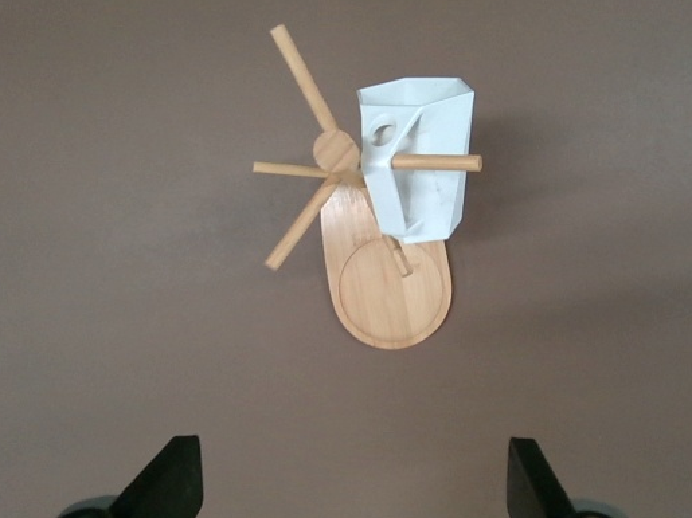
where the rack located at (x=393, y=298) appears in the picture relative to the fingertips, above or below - Above
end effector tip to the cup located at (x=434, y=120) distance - 22.3cm
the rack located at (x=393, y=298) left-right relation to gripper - Right
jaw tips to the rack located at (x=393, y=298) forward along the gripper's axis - 43.4cm
